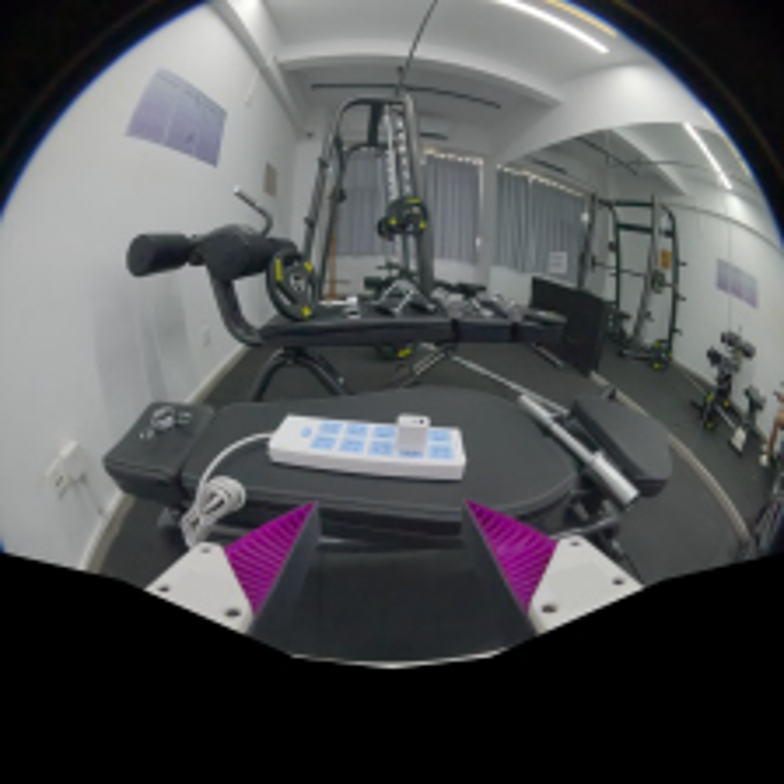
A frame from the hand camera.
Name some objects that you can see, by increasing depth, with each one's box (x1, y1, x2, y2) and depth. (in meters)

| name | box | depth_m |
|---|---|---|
| white plug adapter | [396, 413, 430, 452] | 0.428 |
| white power strip | [270, 416, 466, 480] | 0.442 |
| black weight bench | [105, 388, 578, 542] | 0.466 |
| black weight plate | [266, 252, 315, 322] | 0.945 |
| black weight plate | [374, 343, 416, 360] | 2.236 |
| wall poster | [546, 252, 567, 276] | 2.559 |
| gray curtain | [336, 150, 396, 256] | 3.743 |
| gray curtain | [424, 158, 480, 262] | 3.905 |
| gray curtain | [497, 172, 584, 284] | 4.148 |

